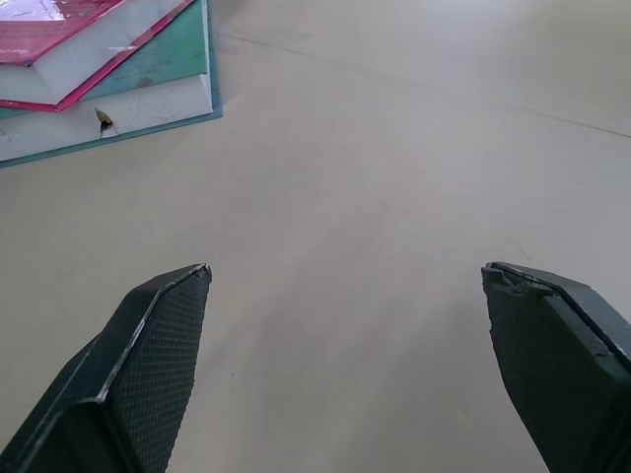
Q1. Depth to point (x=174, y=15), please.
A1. about 0.309 m

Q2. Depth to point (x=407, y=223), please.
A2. about 0.173 m

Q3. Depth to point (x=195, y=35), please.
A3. about 0.292 m

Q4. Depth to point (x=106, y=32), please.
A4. about 0.251 m

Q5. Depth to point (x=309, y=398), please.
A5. about 0.125 m

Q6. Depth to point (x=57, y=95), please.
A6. about 0.224 m

